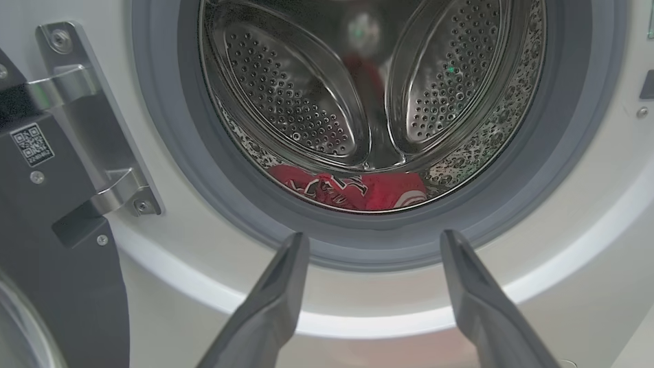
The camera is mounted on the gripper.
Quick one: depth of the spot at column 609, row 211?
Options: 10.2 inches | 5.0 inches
10.2 inches
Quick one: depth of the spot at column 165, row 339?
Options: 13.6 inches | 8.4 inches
13.6 inches
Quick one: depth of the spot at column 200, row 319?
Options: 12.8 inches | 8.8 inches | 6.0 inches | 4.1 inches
12.8 inches
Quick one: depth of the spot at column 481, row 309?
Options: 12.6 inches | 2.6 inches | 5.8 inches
2.6 inches
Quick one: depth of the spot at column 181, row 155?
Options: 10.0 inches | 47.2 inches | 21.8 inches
10.0 inches
